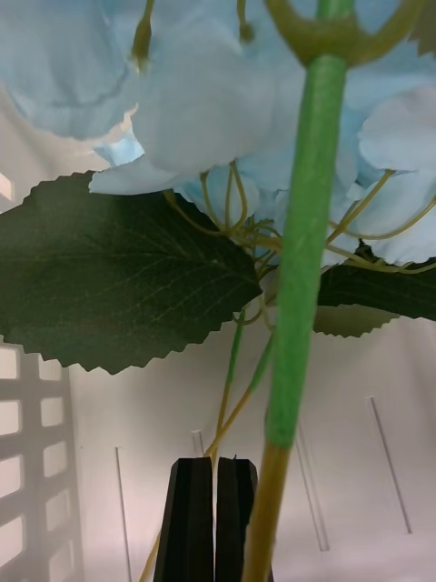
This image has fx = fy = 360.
Query: Give the depth of the surface at (94, 498) relative to the camera. (Unit: centimeters) Round it.
Result: 21 centimetres
Query: Let me know the depth of the surface at (63, 444). (Unit: centimeters) Round it.
Result: 21 centimetres
Query: The surface at (73, 423) is how far from the camera in centimeters? Round it.
Result: 22 centimetres
Query: From this vantage point, how far off is the surface at (330, 490) in centimeters? Round it.
Result: 20 centimetres
Query: The surface at (73, 423) and the surface at (94, 498): distance in centimeters? Round it.
Result: 4 centimetres
